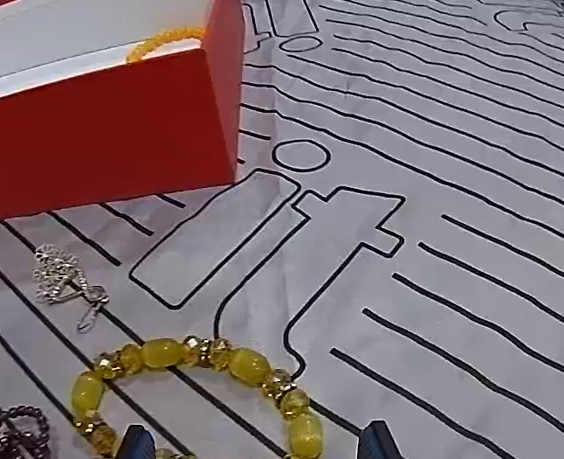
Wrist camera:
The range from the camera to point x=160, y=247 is 8.5 inches.
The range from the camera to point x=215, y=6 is 9.0 inches.
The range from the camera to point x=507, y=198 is 8.5 inches.
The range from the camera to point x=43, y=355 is 7.4 inches.
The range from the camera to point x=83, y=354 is 7.3 inches.
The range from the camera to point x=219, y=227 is 8.7 inches.
